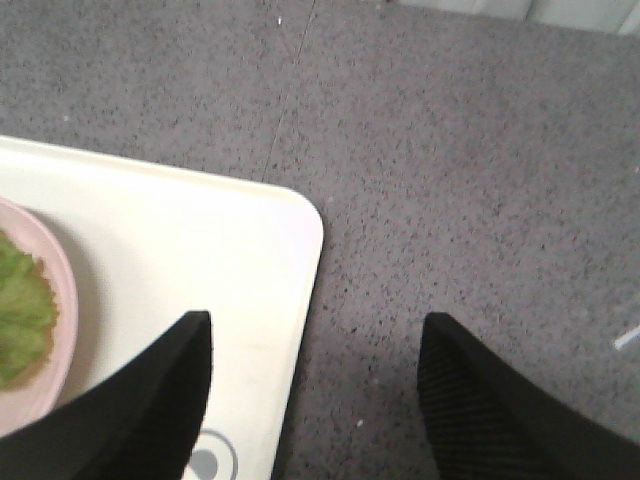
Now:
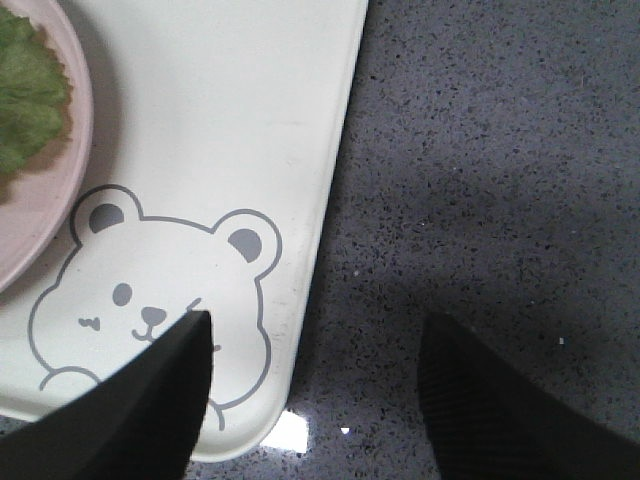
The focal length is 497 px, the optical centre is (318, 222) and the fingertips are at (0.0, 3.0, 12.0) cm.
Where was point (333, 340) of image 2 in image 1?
out of view
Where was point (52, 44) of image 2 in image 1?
[47, 274]
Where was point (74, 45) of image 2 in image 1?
[67, 273]
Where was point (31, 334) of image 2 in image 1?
out of view
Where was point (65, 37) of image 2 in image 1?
[59, 267]
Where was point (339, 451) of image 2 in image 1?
out of view
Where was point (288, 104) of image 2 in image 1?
[251, 330]
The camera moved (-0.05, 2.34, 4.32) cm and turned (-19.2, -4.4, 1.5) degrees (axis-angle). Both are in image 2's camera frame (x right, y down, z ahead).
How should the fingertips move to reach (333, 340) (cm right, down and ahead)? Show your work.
In image 1: out of view, so can't triangulate
Estimated depth ≈ 22.1 cm
Right of the camera = (x - centre x) · depth / focal length = (333 - 318) · 22.1 / 497 = 0.7 cm
Down from the camera = (y - centre y) · depth / focal length = (340 - 222) · 22.1 / 497 = 5.2 cm
Offset = (right, down, depth) - fingertips = (0.7, 5.2, 22.1) - (0.0, 3.0, 12.0) = (0.7, 2.2, 10.1) cm
Between the fingers? no
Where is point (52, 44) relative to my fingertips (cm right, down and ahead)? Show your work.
In image 1: (47, 274)
Lens distortion: small
Without the rotation = (47, 274) rotated by (19.2, 4.4, -1.5) degrees = (90, 113)
Parallax in y = 113 - 44 = 69 px
Pixels from centre = 113 - 222 = -109 px
Depth = (focal length · move down - pixels from centre · move ahead) / parallax = (497 · 2.34 - (-109) · 4.32) / 69 = (1162.98 - (-470.88)) / 69 = 1633.86 / 69 = 23.7 cm
Right of the camera = (x - centre x) · depth / focal length = (52 - 318) · 23.7 / 497 = -12.7 cm
Down from the camera = (y - centre y) · depth / focal length = (44 - 222) · 23.7 / 497 = -8.5 cm
Offset = (right, down, depth) - fingertips = (-12.7, -8.5, 23.7) - (0.0, 3.0, 12.0) = (-12.7, -11.5, 11.7) cm
Between the fingers? no
